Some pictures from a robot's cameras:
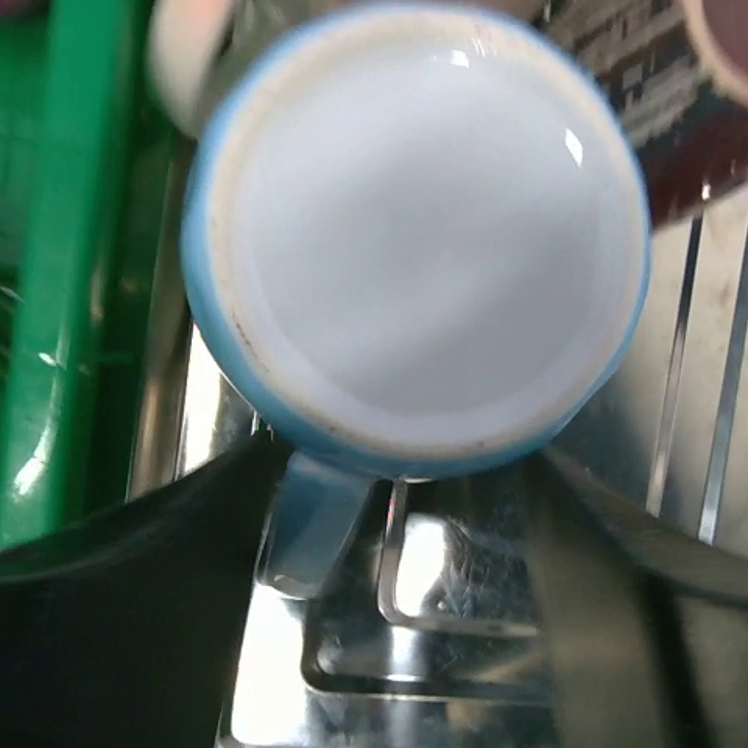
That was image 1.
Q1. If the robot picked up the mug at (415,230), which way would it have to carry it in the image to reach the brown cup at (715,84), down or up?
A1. Up.

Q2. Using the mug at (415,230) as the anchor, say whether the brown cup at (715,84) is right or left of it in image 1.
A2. Right.

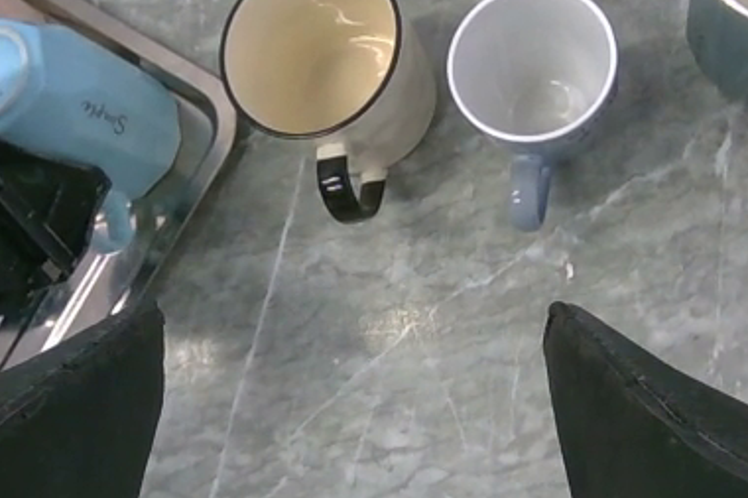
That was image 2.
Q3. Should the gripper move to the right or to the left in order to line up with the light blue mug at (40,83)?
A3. Left.

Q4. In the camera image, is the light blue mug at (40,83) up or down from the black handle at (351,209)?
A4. Up.

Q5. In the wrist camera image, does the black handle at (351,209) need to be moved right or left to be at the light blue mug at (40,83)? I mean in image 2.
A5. Left.

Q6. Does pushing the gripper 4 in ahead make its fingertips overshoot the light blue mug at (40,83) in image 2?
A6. No.

